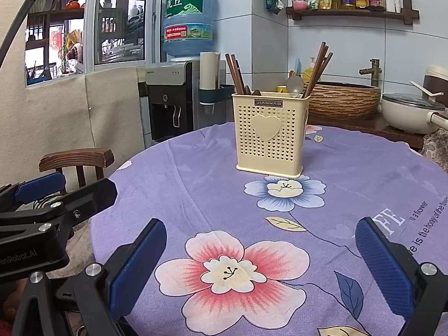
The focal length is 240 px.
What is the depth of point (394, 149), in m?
0.543
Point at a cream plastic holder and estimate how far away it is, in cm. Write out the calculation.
Pixel: (269, 121)
Edges: (235, 130), (304, 137)
Apparent span = √((304 − 235)² + (137 − 130)²) = 69 px
Physical span ≈ 13.3 cm
Depth = focal length × physical span ÷ apparent span = 240 × 13.3 ÷ 69 = 46.3 cm
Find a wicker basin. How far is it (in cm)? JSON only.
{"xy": [333, 100], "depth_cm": 90.3}
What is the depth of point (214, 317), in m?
0.172
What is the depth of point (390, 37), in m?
1.031
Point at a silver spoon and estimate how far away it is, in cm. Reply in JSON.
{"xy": [295, 84], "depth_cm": 45.1}
